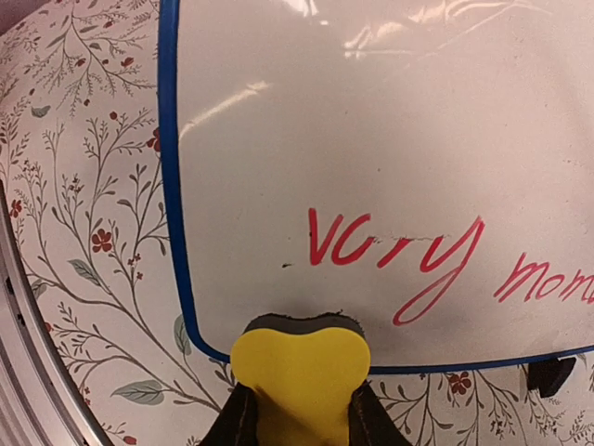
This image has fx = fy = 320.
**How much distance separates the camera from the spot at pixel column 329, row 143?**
9.1 centimetres

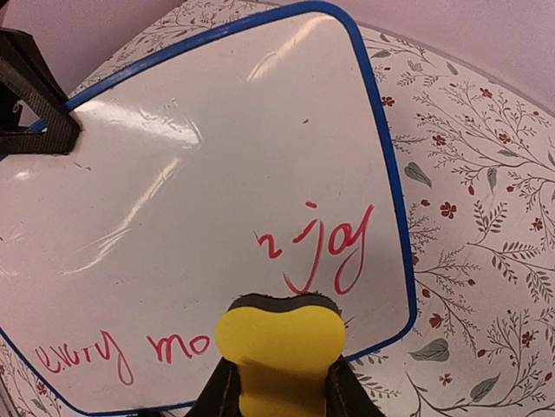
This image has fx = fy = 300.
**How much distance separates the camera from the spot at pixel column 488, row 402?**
16.1 centimetres

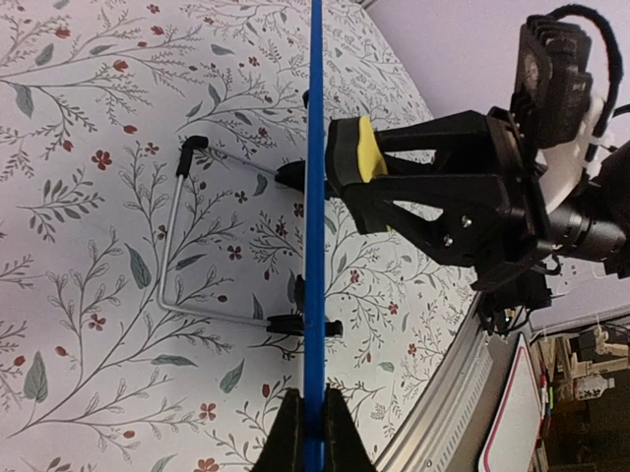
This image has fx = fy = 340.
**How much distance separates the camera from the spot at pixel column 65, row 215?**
19.4 centimetres

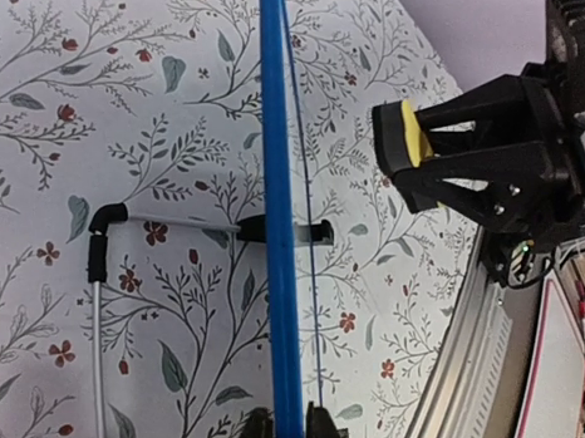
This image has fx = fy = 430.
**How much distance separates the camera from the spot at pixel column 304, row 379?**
29.2 centimetres

